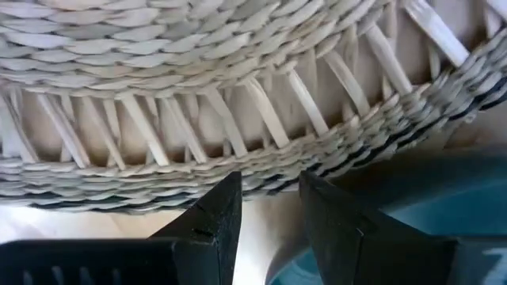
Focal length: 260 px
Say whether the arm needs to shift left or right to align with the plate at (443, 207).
Right.
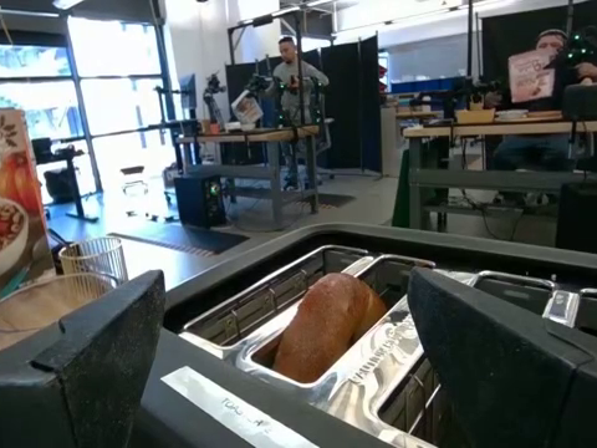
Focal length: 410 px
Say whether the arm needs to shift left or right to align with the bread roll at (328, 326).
Right.
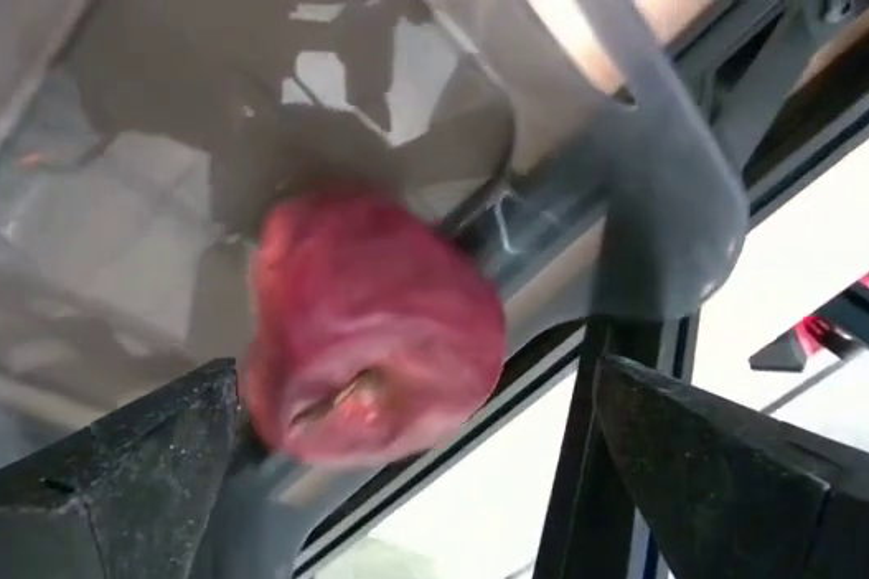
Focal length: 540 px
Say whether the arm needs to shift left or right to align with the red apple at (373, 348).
Left.
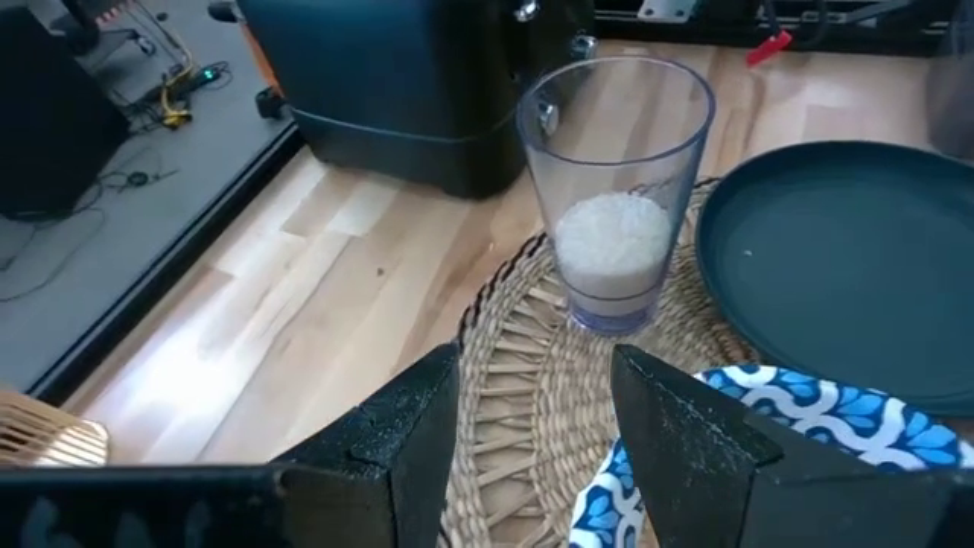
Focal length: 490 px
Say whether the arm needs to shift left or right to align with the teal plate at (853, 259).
Right.
